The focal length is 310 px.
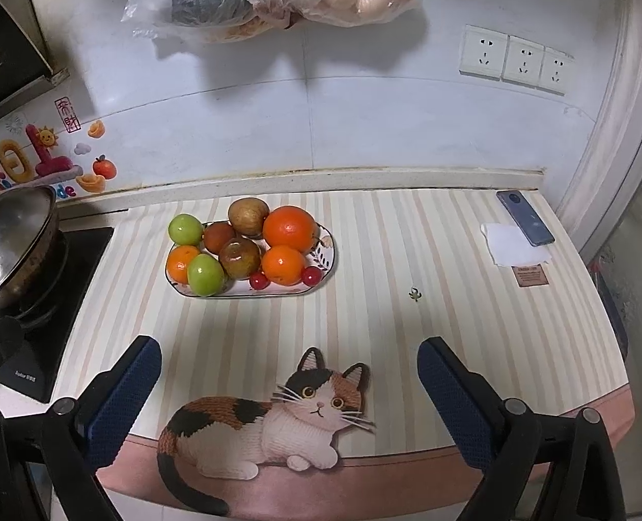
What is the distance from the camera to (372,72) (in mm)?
434

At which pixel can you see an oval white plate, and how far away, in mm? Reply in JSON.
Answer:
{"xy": [327, 251], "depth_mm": 486}

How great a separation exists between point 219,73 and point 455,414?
52.0cm

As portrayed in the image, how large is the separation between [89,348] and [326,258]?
41.9 cm

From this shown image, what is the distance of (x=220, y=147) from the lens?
0.532 meters

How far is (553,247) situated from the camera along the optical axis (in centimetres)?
50.3

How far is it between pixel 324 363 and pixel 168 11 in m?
0.470

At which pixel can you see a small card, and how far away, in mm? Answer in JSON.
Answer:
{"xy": [530, 274], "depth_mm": 468}

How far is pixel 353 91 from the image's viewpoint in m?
0.461

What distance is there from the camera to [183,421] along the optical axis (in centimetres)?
34.2

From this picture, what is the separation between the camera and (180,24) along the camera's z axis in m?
0.257

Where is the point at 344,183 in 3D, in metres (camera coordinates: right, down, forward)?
(0.047, -0.149, 0.601)

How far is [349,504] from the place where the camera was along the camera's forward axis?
27.9 centimetres

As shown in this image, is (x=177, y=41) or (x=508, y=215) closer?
(x=177, y=41)

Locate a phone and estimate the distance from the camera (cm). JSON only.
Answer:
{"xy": [525, 217], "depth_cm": 54.6}

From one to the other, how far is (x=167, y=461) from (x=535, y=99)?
0.846 m

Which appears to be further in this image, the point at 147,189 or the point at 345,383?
the point at 147,189

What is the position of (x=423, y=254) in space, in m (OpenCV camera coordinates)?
(0.171, -0.010, 0.506)

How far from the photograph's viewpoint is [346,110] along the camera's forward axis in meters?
0.489
